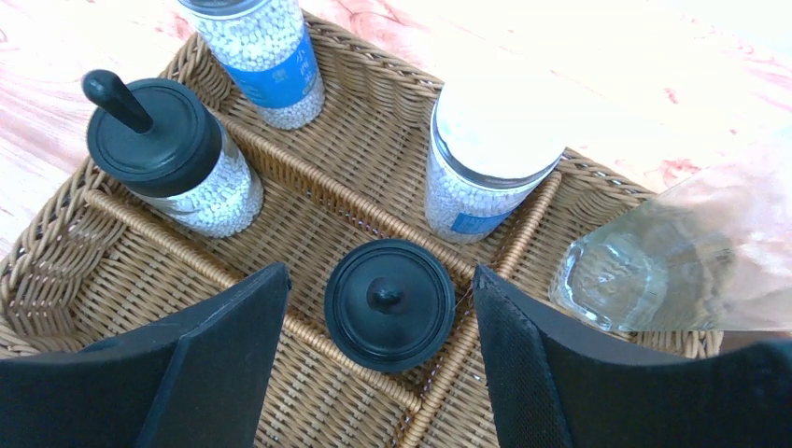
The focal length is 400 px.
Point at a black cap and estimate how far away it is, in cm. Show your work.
Pixel: (388, 293)
Endpoints: (389, 239), (389, 371)
Apparent size = 371 - 239 = 132 px
Physical size ≈ 6.1 cm
Depth = focal length · physical size / apparent size = 400 · 6.1 / 132 = 18.5 cm
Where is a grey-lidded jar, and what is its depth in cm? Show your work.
Pixel: (161, 145)
Endpoints: (134, 193), (202, 105)
Apparent size = √((202 - 134)² + (193 - 105)²) = 111 px
Physical size ≈ 6.1 cm
Depth = focal length · physical size / apparent size = 400 · 6.1 / 111 = 22.0 cm
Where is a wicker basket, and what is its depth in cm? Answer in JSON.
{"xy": [106, 266], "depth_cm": 29.8}
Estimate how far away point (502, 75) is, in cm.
16.9
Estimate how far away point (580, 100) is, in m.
0.343
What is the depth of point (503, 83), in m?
0.168
